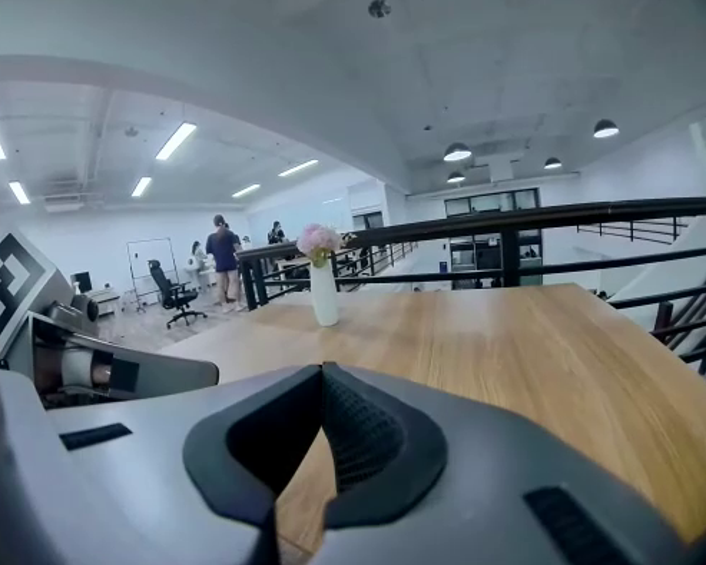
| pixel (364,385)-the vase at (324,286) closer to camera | Pixel (364,385) |
